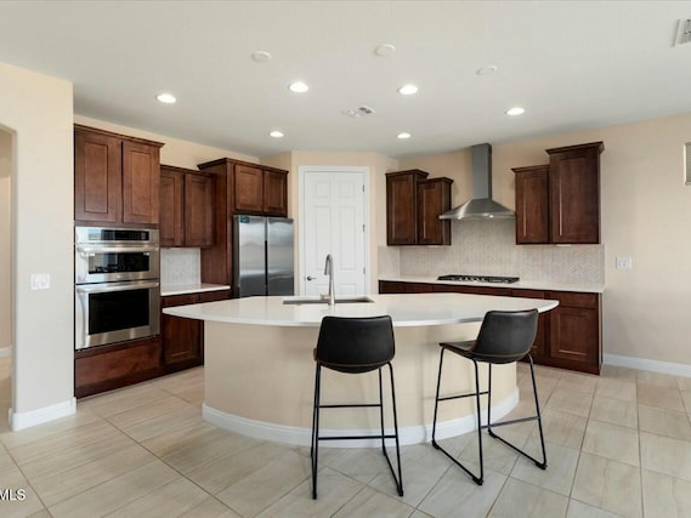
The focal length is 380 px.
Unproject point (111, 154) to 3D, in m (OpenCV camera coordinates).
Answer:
(-2.20, -0.98, 3.45)

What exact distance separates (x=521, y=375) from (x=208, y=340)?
321 centimetres

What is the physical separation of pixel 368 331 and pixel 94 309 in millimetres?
2691

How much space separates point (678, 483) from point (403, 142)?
13.5 feet

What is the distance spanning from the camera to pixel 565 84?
3.33 metres

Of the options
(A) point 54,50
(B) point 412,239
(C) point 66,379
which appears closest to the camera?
(A) point 54,50

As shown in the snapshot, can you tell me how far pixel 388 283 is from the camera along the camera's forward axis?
5485 millimetres

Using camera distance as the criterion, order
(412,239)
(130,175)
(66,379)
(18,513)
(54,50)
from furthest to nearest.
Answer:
(412,239) > (130,175) > (66,379) > (54,50) > (18,513)

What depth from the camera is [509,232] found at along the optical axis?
17.0 ft

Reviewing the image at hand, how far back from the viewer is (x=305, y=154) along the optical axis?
210 inches

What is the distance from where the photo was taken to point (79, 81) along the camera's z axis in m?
3.02

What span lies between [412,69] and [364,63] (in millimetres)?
391

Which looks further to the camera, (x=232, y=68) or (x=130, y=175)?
(x=130, y=175)

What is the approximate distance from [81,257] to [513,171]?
491 cm

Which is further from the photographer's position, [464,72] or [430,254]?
[430,254]

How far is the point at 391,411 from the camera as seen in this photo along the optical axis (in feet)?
8.67

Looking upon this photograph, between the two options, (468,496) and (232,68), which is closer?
(468,496)

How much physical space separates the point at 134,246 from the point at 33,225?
33.5 inches

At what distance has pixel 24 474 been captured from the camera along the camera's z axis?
221 cm

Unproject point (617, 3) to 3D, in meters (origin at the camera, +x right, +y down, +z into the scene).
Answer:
(1.56, -1.48, 2.26)

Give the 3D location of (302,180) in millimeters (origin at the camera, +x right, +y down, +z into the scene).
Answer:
(-609, -1115, 5328)

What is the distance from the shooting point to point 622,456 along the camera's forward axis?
252 centimetres

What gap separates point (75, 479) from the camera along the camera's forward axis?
7.13 ft
